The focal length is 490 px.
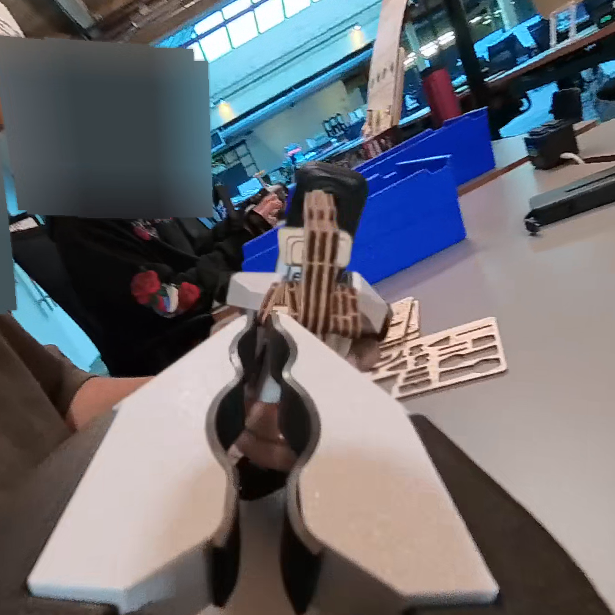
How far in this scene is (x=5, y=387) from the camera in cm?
31.8

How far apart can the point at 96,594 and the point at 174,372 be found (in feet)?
0.166

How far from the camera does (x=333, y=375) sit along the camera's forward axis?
0.105 metres

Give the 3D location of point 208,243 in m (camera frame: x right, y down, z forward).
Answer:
(-0.263, -0.154, 1.285)

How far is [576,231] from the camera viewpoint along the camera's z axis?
51.0 cm

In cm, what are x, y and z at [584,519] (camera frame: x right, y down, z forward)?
(11.4, 9.0, 20.7)

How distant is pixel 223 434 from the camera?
10.0 centimetres

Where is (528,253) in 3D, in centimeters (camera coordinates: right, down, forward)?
(21.5, -4.7, 51.6)

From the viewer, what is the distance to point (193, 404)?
93 mm

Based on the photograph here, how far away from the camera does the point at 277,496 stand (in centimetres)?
31.2

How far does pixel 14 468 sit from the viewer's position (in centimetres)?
28.0

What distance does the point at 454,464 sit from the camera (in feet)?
0.273

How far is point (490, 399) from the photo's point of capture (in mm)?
314
